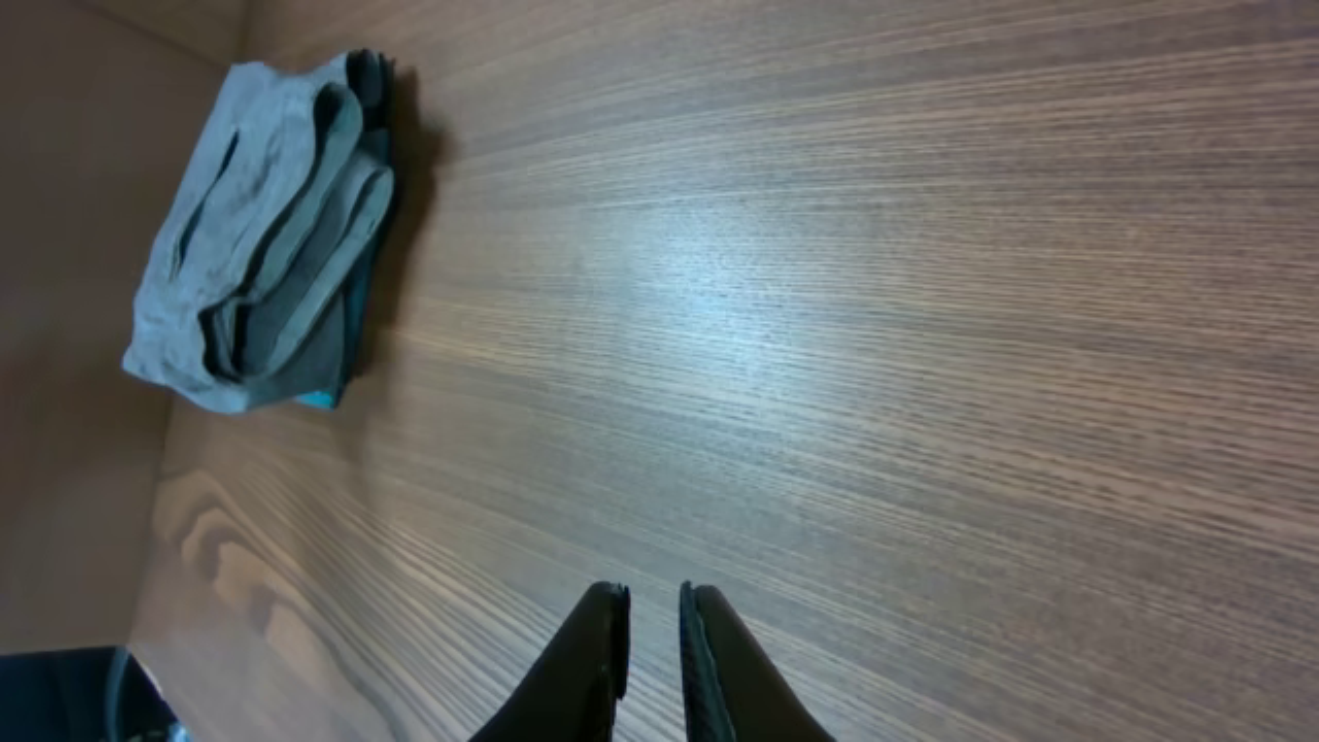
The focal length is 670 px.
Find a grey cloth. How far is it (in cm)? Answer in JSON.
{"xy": [281, 203], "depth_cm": 44.6}
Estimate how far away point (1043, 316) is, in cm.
23.2
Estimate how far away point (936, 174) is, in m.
0.260
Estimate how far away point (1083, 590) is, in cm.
21.6
